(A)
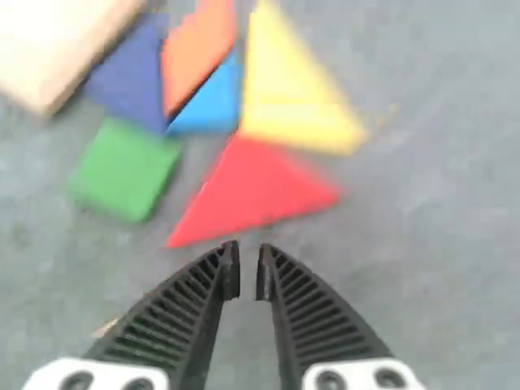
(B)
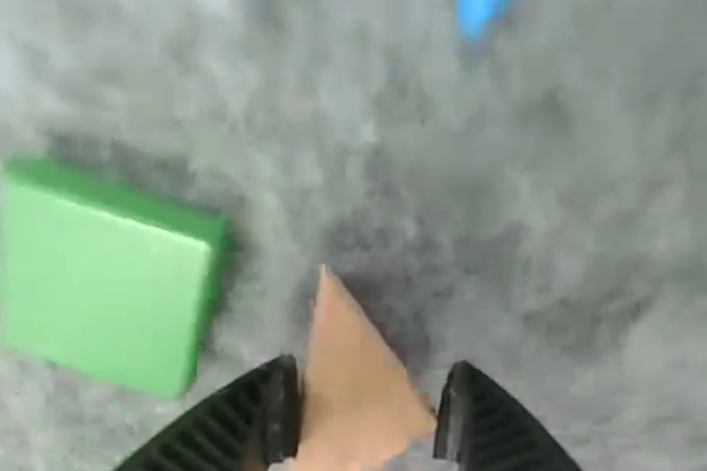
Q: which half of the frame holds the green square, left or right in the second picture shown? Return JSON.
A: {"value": "left"}
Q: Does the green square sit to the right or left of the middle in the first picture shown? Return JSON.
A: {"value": "left"}
